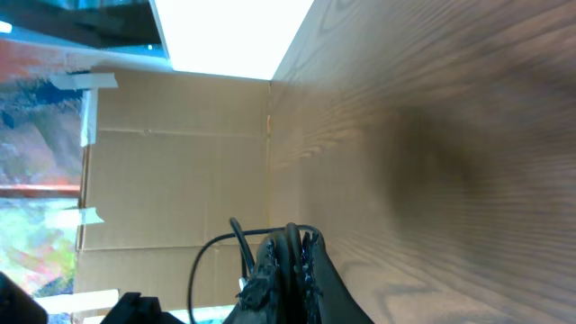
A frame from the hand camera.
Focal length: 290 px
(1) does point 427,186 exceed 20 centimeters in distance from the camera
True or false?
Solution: true
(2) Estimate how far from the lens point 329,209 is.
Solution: Looking through the camera, point 329,209 is about 52.7 centimeters away.
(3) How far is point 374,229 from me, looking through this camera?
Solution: The z-distance from the camera to point 374,229 is 38.4 centimeters.
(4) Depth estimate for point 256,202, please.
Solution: The camera sees point 256,202 at a depth of 104.6 centimeters.
